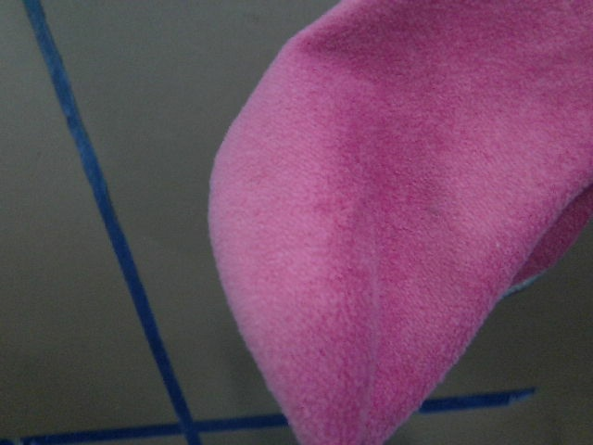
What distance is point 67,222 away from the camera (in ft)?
0.821

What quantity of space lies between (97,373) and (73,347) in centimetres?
2.3

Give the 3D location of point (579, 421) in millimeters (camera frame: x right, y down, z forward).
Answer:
(162, 115, 244)

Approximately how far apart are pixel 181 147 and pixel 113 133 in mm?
38

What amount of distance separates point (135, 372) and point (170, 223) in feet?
0.355

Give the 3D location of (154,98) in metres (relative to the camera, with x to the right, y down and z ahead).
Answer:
(-0.074, -0.063, 0.220)

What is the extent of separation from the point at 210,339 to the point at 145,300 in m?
0.046

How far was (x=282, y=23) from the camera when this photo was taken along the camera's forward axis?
200 mm

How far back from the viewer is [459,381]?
247 millimetres

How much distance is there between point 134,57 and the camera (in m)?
0.215

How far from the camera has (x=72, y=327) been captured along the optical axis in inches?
10.76

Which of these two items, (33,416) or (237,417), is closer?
(237,417)

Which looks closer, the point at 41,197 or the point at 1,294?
the point at 41,197

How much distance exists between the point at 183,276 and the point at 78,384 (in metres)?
0.117

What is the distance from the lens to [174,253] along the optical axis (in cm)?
24.7

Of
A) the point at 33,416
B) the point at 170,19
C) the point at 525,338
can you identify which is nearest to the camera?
the point at 170,19

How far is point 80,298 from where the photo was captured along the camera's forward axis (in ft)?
0.873

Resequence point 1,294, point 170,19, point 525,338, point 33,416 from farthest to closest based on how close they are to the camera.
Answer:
point 33,416
point 1,294
point 525,338
point 170,19

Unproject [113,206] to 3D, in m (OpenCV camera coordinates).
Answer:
(-0.105, -0.008, 0.243)

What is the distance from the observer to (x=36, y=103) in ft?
0.753

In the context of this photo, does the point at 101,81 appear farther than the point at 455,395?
No

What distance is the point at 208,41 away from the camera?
20.8cm

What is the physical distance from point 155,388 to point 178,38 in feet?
0.701
